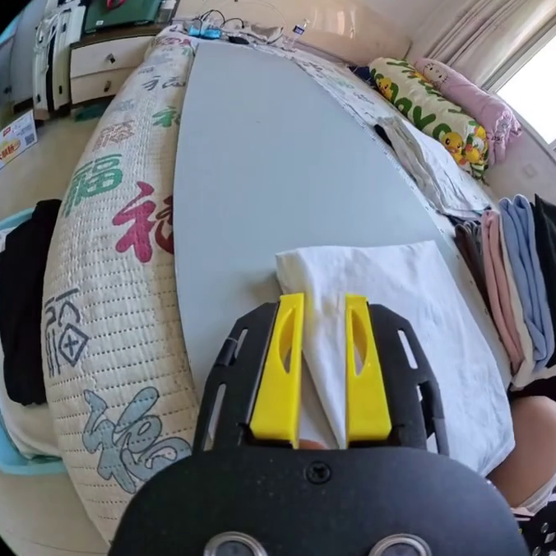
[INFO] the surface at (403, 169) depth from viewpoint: 478 mm
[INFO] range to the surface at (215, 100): 363 mm
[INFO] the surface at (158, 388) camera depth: 146 mm
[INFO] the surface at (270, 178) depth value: 280 mm
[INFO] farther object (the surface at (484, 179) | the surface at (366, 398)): The surface at (484, 179)
